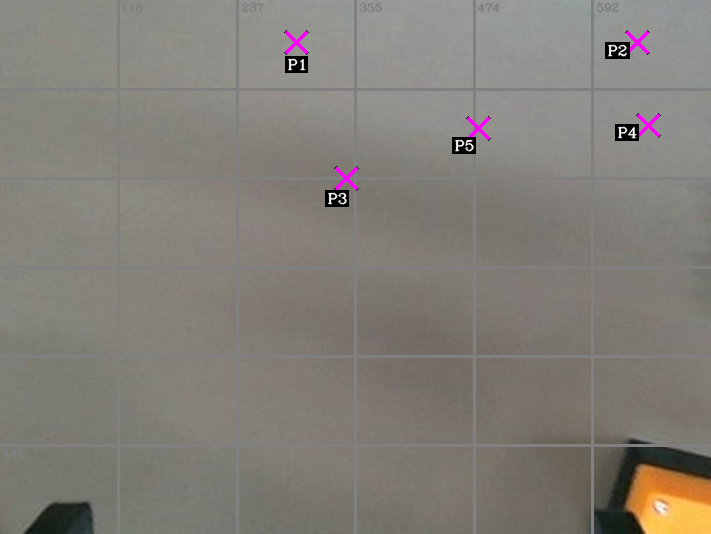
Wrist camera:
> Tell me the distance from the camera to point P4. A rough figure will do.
The camera depth at point P4 is 0.45 m.
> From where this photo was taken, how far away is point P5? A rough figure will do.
Along the camera's viewing axis, point P5 is 0.46 m out.
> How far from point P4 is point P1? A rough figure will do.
A string stretched from point P1 to point P4 would measure 0.20 m.
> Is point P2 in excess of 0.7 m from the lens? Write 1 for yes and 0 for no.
0
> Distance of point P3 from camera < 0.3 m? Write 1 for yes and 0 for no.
0
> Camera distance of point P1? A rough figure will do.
From the lens, point P1 is about 0.46 m away.
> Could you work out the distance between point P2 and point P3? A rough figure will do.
Between point P2 and point P3, the distance is 0.18 m.
